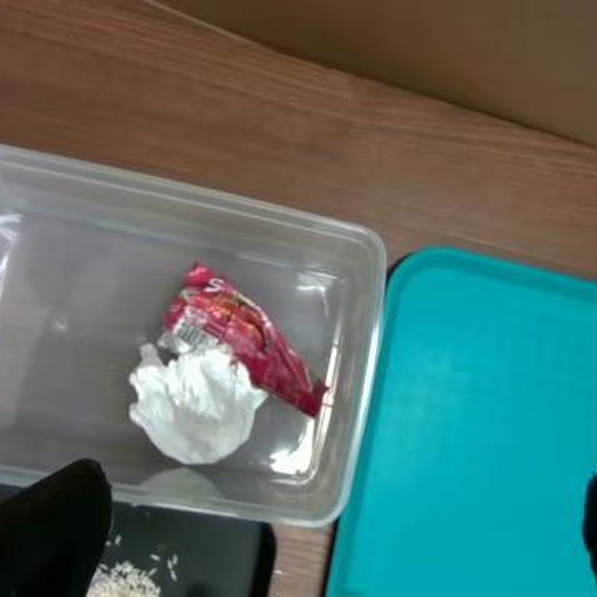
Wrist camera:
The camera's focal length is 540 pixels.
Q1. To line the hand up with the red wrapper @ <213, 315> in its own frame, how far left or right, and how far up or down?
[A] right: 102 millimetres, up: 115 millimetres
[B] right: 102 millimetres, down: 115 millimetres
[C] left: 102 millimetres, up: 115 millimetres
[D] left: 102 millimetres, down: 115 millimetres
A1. D

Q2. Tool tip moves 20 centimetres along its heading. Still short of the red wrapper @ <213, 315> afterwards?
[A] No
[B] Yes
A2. B

